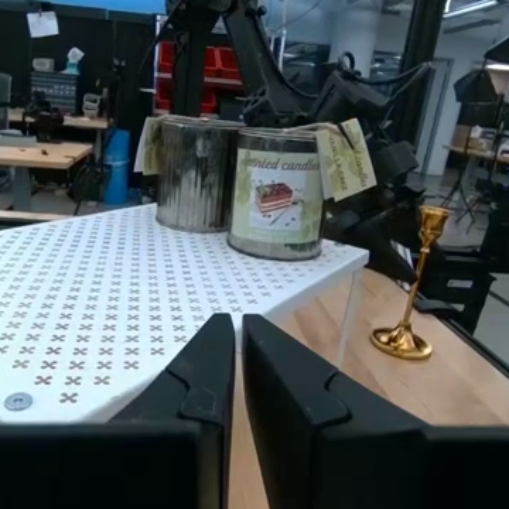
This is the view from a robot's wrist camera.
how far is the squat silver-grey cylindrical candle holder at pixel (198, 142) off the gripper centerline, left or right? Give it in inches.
0.4 in to the left.
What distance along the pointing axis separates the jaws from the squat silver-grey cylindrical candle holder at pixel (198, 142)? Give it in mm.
280 mm.
